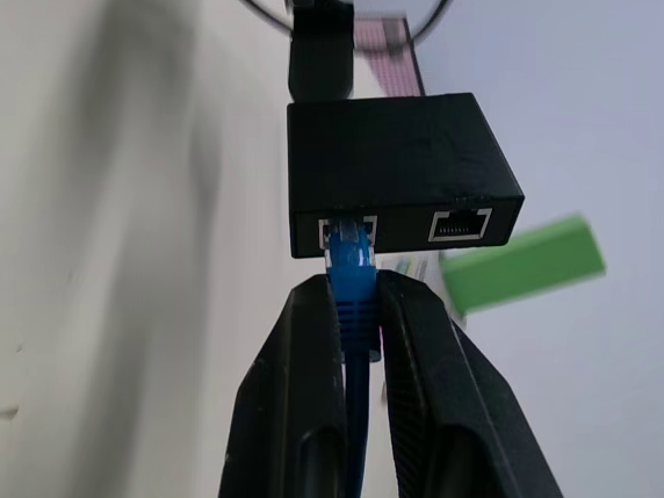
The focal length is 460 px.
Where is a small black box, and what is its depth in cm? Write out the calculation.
Position in the image: (418, 165)
Endpoints: (290, 180), (510, 168)
Size in the image = sqrt((510 - 290)^2 + (180 - 168)^2) = 220 px
True size: about 5.8 cm
Depth = focal length * true size / size in the image = 460 * 5.8 / 220 = 12.1 cm
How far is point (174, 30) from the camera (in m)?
0.268
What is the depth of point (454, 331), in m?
0.072
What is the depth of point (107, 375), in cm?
16.4
